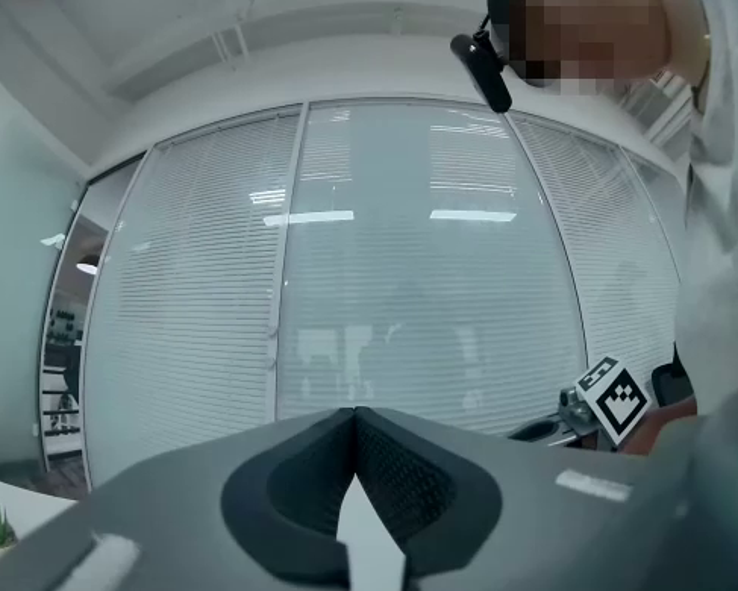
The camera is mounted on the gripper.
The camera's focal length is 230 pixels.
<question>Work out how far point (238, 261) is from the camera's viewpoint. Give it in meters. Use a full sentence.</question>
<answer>From the viewpoint of this photo, point (238, 261) is 0.781 m away.</answer>
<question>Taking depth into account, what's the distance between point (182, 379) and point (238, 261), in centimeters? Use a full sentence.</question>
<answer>From point (182, 379) to point (238, 261) it is 49.0 cm.</answer>
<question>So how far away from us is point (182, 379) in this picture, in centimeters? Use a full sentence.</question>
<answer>Looking through the camera, point (182, 379) is about 65.8 cm away.</answer>
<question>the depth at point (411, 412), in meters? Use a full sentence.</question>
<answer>From where the picture was taken, point (411, 412) is about 0.630 m away.</answer>
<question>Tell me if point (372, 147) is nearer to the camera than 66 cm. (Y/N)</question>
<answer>N</answer>
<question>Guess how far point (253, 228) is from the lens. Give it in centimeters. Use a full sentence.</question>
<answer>The camera is separated from point (253, 228) by 82.0 cm.</answer>
